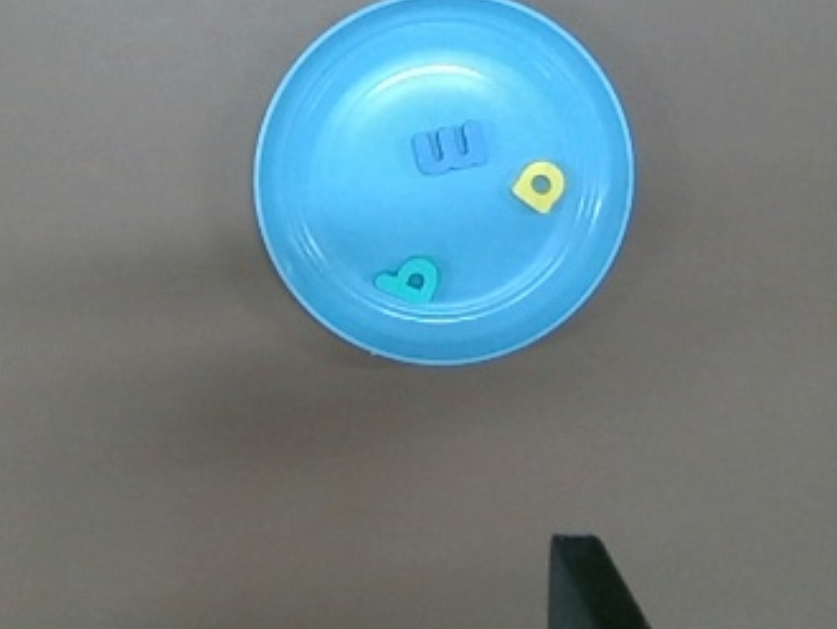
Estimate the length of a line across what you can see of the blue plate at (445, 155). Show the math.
Real size ≈ 19.9 cm
Opposite edges: (254, 177), (632, 177)
Size in pixels = 632 - 254 = 378 px
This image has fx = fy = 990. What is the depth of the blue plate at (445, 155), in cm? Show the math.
Distance from the camera = focal length · real size / size in pixels = 990 · 19.9 / 378 = 52.1 cm
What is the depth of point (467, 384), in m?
0.551
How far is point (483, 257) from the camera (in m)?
0.535
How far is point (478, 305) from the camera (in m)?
0.536
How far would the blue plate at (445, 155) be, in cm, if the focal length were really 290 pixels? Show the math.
Distance from the camera = focal length · real size / size in pixels = 290 · 19.9 / 378 = 15.3 cm
